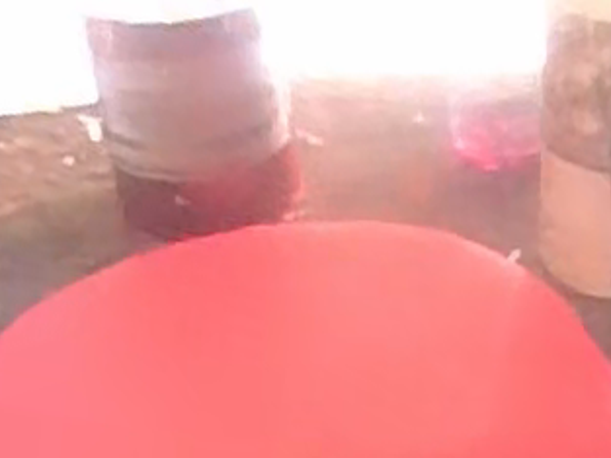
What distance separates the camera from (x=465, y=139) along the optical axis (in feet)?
2.615

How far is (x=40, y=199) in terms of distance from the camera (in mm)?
801

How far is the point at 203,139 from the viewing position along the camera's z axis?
729 mm

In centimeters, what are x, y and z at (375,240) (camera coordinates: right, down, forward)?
(3.8, 0.6, 70.5)

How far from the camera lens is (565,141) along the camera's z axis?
0.628m

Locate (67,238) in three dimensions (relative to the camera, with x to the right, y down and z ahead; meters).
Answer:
(-0.133, 0.006, 0.777)

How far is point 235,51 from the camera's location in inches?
27.21

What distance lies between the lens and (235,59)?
0.695 metres

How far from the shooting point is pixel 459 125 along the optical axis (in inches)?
31.20

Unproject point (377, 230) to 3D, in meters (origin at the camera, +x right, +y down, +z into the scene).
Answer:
(0.039, 0.001, 0.706)

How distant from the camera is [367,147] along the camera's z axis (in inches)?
33.24

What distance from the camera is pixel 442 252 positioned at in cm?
69.8
